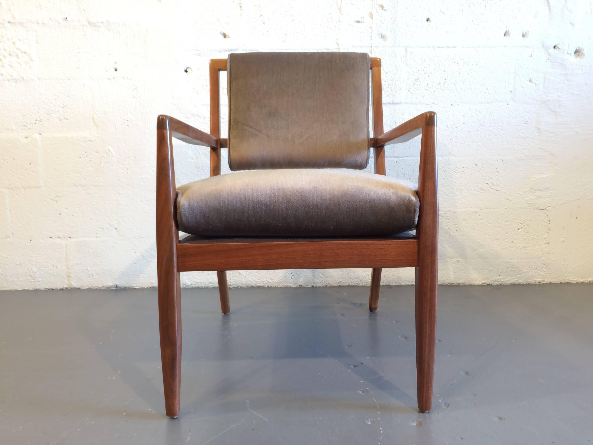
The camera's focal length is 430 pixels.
distance camera to the tapered front leg at (168, 270):
94.6 cm
depth at the walnut armchair at (299, 195):
93.9 cm
estimated 3D distance, the walnut armchair at (299, 195) to the upholstered seat cushion at (298, 204):
2.0 cm
larger camera distance the upholstered seat cushion at (298, 204) or the upholstered back cushion at (298, 110):
The upholstered back cushion
closer: the wooden chair frame at (293, 247) or point (53, 198):
The wooden chair frame at (293, 247)
distance from the tapered front leg at (168, 270) to the upholstered back cushion at (298, 110):
69.9 cm
closer to viewer point (440, 17) vs point (339, 249):
Point (339, 249)
point (291, 132) camera distance:
136.9 cm
